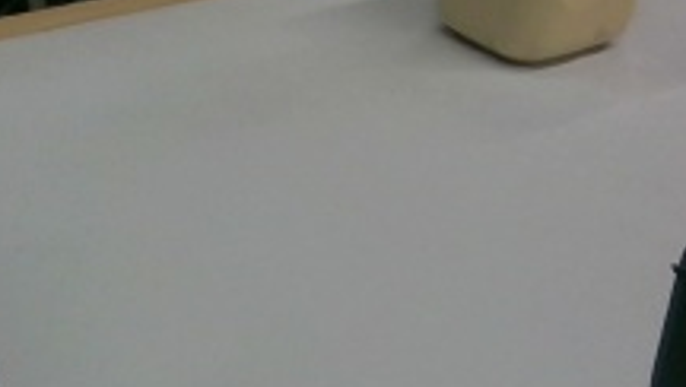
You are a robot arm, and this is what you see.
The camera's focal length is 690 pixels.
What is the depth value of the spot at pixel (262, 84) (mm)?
Estimated at 353 millimeters.
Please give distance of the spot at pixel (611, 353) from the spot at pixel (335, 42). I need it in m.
My estimate is 0.243 meters.
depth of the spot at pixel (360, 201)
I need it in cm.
27.1 centimeters from the camera.
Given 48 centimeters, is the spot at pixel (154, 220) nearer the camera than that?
Yes.
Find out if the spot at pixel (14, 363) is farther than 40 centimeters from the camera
No.
